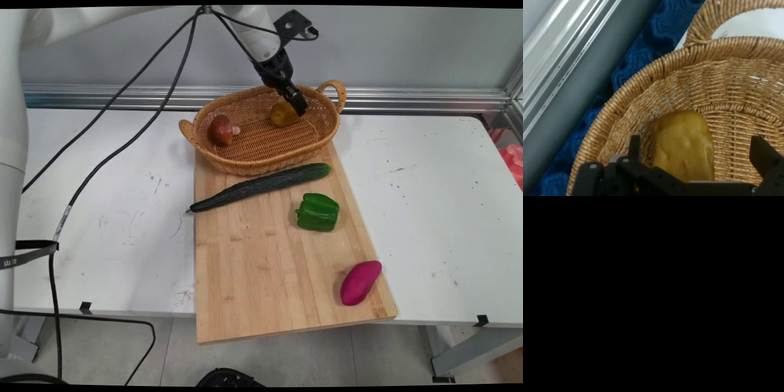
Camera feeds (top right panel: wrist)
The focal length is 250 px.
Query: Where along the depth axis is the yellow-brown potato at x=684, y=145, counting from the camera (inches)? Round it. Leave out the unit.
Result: 8
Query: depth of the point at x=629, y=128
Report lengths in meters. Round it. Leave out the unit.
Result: 0.23
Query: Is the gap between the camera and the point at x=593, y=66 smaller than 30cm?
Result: no
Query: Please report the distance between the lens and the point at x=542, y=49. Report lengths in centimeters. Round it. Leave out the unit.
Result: 37
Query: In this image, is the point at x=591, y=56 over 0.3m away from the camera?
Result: yes
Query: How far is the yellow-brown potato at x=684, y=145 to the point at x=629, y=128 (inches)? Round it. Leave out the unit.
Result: 2
